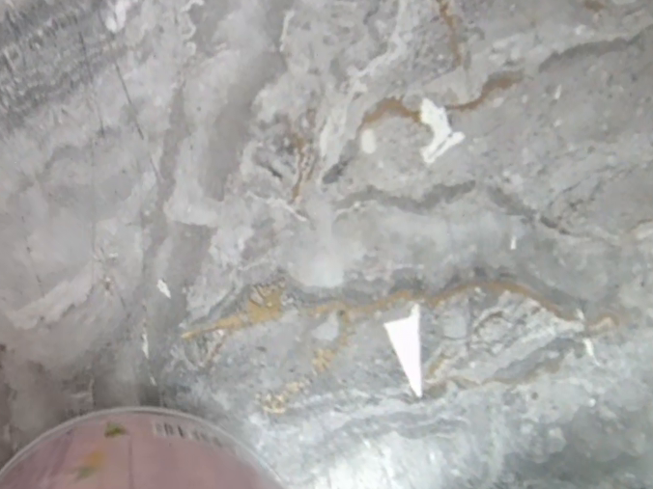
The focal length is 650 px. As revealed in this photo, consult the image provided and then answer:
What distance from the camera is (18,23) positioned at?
0.123 meters

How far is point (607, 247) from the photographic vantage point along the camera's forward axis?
0.196 meters

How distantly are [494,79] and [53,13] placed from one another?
0.354 feet

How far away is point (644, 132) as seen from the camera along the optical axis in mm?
204

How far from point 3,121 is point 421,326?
106 mm

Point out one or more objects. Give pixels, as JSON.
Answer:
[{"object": "pink can", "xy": [134, 481]}]

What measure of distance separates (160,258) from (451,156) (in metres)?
0.077

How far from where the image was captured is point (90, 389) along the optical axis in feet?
0.416

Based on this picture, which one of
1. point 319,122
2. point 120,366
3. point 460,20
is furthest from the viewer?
point 460,20

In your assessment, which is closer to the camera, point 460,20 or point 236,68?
point 236,68

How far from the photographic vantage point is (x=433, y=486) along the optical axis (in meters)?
0.167

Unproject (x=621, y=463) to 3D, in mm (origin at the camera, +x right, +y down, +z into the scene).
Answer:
(73, 55, 196)

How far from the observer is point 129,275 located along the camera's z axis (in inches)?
5.21

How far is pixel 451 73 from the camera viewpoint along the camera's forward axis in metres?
0.175

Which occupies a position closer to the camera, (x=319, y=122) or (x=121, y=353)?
(x=121, y=353)

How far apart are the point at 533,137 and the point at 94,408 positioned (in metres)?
0.126

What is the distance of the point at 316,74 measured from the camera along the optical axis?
0.157m

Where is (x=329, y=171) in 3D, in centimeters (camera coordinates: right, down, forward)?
(-0.1, -1.5, 15.7)
